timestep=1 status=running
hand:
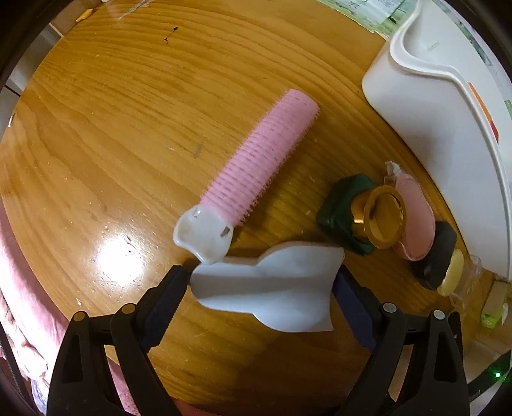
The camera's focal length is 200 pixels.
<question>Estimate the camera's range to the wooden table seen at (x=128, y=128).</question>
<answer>~10.7 centimetres</answer>
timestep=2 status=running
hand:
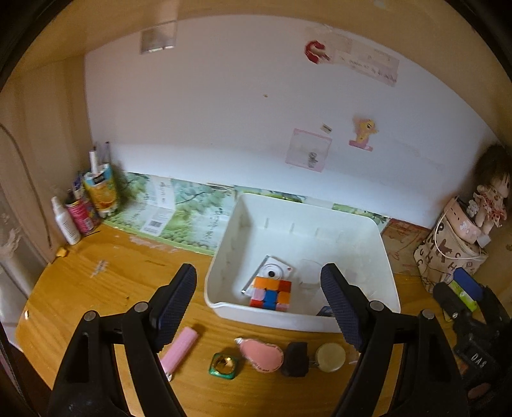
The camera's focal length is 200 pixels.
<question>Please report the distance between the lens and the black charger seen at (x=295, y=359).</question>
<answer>~22.6 centimetres</answer>
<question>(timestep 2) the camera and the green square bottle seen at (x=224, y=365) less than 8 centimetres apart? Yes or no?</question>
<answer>No</answer>
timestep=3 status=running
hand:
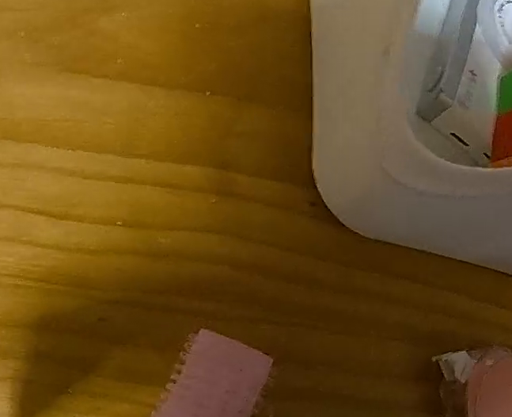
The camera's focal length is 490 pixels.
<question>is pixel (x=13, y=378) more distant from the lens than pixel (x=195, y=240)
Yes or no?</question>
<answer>No</answer>
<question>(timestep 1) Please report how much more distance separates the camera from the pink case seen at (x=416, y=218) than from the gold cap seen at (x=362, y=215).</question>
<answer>~2.9 centimetres</answer>
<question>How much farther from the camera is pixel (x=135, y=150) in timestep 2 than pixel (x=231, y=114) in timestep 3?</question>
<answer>22.2 centimetres</answer>
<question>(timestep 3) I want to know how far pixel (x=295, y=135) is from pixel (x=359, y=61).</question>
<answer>~5.2 centimetres</answer>
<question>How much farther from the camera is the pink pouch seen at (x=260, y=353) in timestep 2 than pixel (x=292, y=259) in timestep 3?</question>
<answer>9.1 centimetres</answer>
